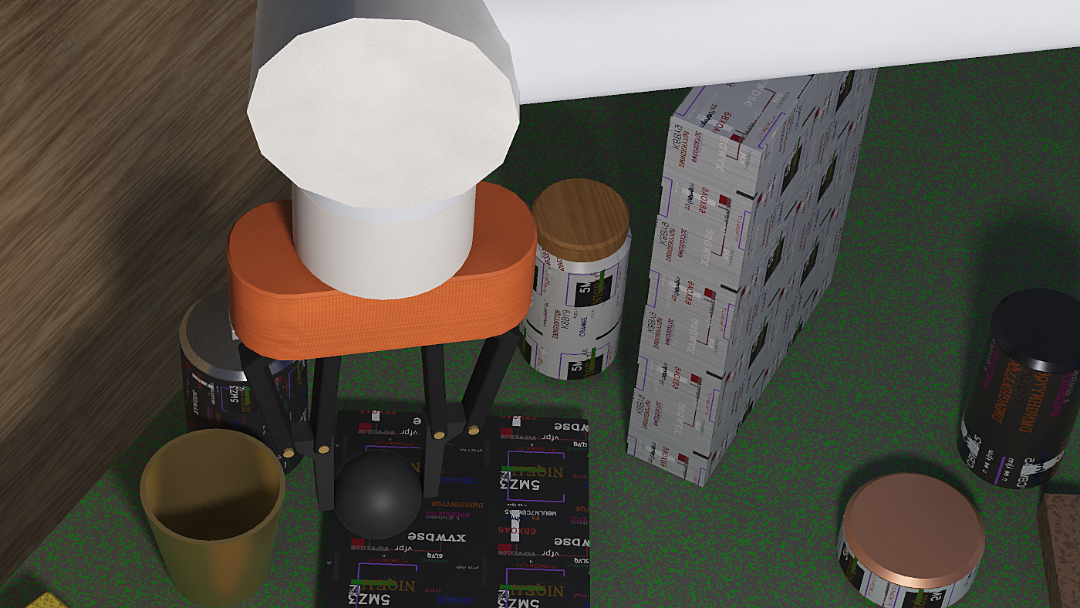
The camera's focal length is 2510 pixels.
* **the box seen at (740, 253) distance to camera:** 1.39 metres.
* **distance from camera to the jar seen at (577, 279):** 1.52 metres.
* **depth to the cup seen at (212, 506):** 1.49 metres.
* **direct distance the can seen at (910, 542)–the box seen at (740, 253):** 0.22 metres.
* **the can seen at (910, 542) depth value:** 1.49 metres.
